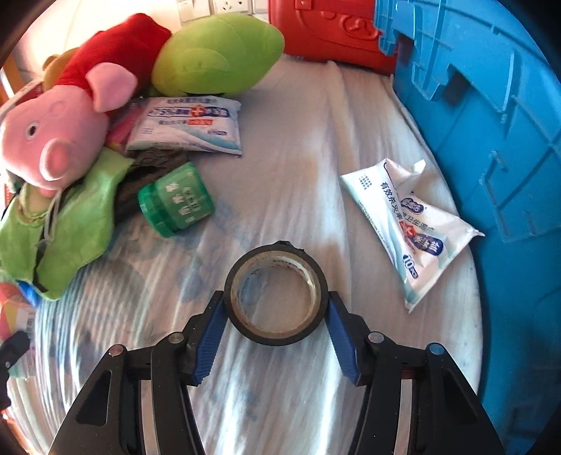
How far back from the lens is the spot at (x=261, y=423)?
Approx. 3.6 inches.
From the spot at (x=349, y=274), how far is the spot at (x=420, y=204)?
Approx. 3.0 inches.
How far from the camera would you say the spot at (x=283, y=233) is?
Approx. 5.5 inches.
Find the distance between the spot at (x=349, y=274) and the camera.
Approx. 4.9 inches.
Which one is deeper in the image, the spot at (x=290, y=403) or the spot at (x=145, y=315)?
The spot at (x=145, y=315).
